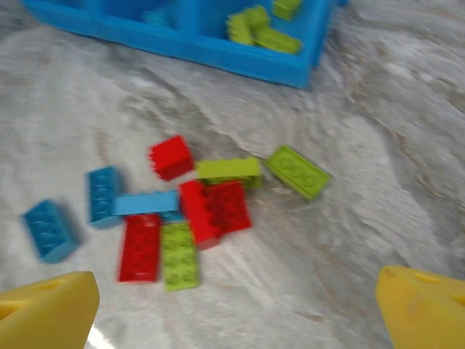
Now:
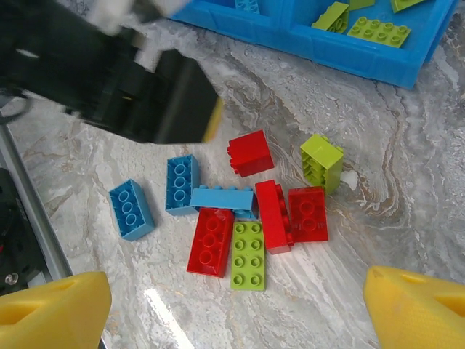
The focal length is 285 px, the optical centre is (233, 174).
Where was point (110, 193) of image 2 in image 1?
[23, 216]
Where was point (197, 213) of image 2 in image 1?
[123, 222]
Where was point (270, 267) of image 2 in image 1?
[201, 263]
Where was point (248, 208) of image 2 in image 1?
[174, 208]
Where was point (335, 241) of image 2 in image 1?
[258, 227]
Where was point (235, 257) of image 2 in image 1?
[165, 259]
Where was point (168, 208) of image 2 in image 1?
[92, 221]
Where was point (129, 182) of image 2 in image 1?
[45, 203]
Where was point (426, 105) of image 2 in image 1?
[319, 102]
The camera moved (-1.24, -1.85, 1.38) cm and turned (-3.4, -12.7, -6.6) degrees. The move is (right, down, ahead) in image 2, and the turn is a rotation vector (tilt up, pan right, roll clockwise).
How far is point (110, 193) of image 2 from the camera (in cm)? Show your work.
Same point in image 1: (23, 216)
Lens distortion: small
Without the rotation = (23, 216) rotated by (3.4, 12.7, 6.6) degrees = (107, 177)
Shift in y = 177 − 193 = -16 px
Pixels from centre = 177 − 174 = 3 px
Depth = (focal length × move down − pixels from centre × move ahead) / shift = (285 × (-1.85) − 3 × 1.38) / (-16) = (-527.25 − 4.14) / (-16) = -531.39 / (-16) = 33.2 cm
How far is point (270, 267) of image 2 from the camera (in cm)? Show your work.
Same point in image 1: (201, 263)
Lens distortion: small
Without the rotation = (201, 263) rotated by (3.4, 12.7, 6.6) degrees = (255, 244)
Shift in y = 244 − 267 = -23 px
Pixels from centre = 244 − 174 = 70 px
Depth = (focal length × move down − pixels from centre × move ahead) / shift = (285 × (-1.85) − 70 × 1.38) / (-23) = (-527.25 − 96.6) / (-23) = -623.85 / (-23) = 27.1 cm
